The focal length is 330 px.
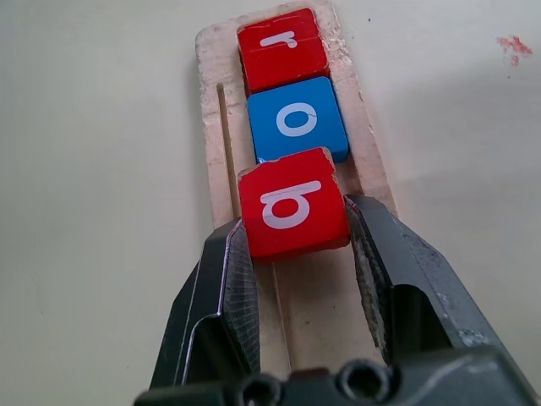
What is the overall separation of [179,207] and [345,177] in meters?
0.061

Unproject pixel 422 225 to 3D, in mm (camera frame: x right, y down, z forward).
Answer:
(51, 7, 109)

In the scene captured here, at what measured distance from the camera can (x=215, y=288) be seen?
0.222 feet

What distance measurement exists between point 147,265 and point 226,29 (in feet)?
0.337

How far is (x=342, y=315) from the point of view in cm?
10.1

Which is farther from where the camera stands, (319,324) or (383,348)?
(319,324)

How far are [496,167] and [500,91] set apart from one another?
0.033 meters

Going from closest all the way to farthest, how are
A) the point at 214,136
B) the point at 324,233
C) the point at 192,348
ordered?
the point at 192,348, the point at 324,233, the point at 214,136

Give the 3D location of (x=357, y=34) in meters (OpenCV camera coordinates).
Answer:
(0.038, -0.071, 0.139)

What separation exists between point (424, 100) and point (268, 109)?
6.0 centimetres

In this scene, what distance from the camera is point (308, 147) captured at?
4.45 inches

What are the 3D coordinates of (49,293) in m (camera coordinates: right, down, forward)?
(-0.078, 0.032, 0.119)

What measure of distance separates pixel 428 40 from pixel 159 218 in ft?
0.424

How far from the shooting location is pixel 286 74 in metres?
0.124

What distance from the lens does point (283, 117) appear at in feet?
0.388

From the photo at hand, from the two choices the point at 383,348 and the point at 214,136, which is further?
the point at 214,136

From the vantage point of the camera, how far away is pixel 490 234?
0.106m

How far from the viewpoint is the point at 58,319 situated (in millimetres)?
115

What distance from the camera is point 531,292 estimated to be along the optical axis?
99 mm

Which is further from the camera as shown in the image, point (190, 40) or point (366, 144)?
point (190, 40)

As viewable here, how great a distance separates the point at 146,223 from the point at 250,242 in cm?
5.0

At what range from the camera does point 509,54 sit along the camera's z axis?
0.128m

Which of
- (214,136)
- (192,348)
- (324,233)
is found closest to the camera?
(192,348)
